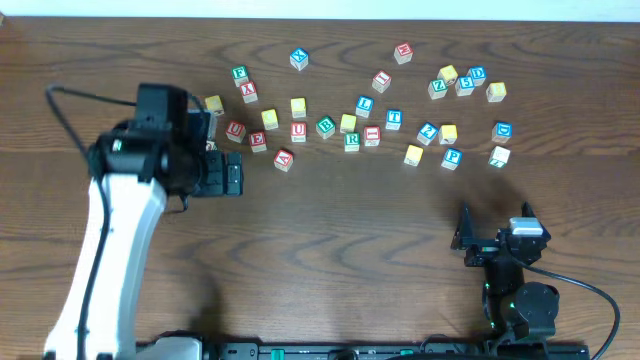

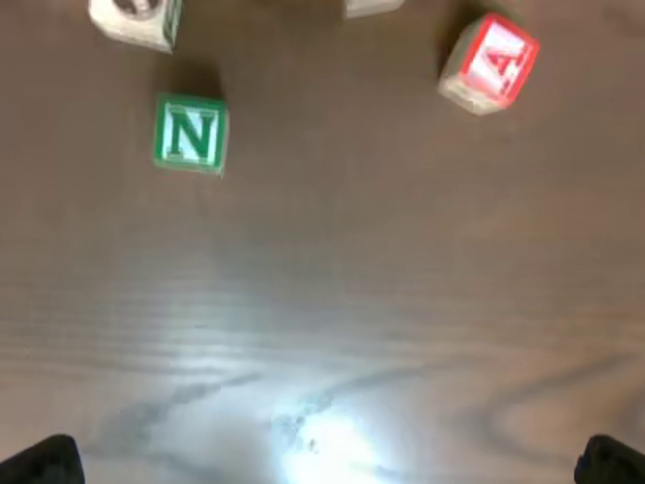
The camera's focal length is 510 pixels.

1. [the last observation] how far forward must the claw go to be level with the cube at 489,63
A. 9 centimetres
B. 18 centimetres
B
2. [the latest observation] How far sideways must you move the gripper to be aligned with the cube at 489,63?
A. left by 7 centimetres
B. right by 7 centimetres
B
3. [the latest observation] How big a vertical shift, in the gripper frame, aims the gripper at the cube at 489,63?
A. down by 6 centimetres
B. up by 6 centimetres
B
